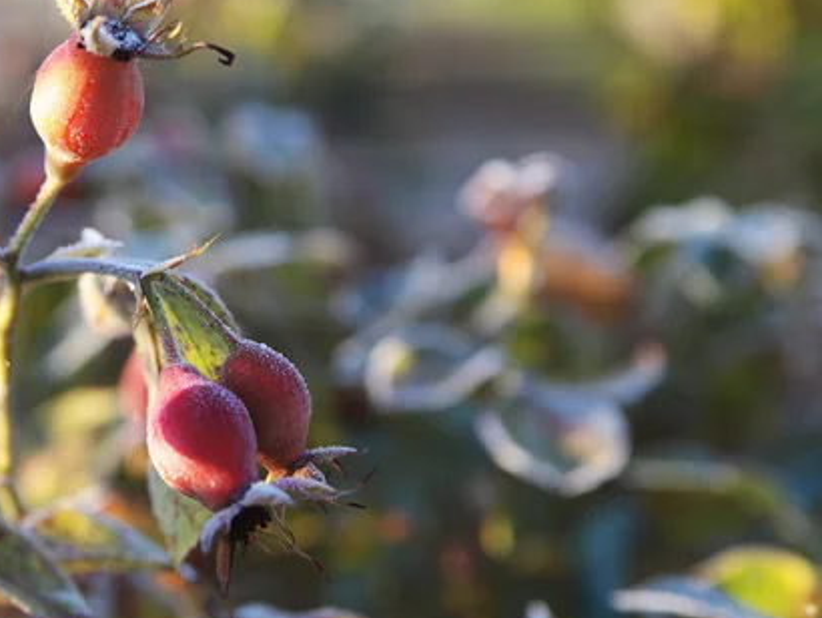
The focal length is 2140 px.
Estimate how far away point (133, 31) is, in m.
0.263
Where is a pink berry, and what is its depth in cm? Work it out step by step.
Pixel: (201, 438)
Edge pixels: (169, 366), (229, 504)
Apparent size = √((229 - 169)² + (504 - 366)²) = 150 px
Physical size ≈ 1.8 cm
Depth = focal length × physical size / apparent size = 2140 × 1.8 / 150 = 25.7 cm
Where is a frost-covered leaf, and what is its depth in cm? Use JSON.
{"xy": [694, 606], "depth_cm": 32.2}
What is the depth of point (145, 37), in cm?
26.2
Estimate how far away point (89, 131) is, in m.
0.263
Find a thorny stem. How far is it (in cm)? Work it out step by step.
Pixel: (3, 350)
Edge pixels: (3, 514), (47, 177)
Apparent size = √((47 - 3)² + (514 - 177)²) = 340 px
Physical size ≈ 4.5 cm
Depth = focal length × physical size / apparent size = 2140 × 4.5 / 340 = 28.3 cm
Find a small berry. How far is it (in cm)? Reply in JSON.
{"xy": [103, 61], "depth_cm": 26.1}
